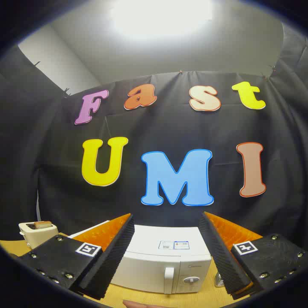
The picture puts the white microwave near 163,261 at a depth of 23.2 cm.
The z-distance from the camera to the spot at pixel 76,229 is 65.4 cm.
The camera's distance to the spot at pixel 251,146 comes out to 54.1 cm.
From where the picture was taken, the spot at pixel 239,83 is about 68.1 cm away.
From the viewpoint of this photo, the spot at pixel 255,115 is 58.3 cm away.
Looking through the camera, the spot at pixel 82,100 is about 97.6 cm away.
The camera sees the spot at pixel 151,70 at a depth of 180.0 cm.
As the crow flies, the white microwave near 163,261 to the spot at pixel 76,229 is 71.7 cm.
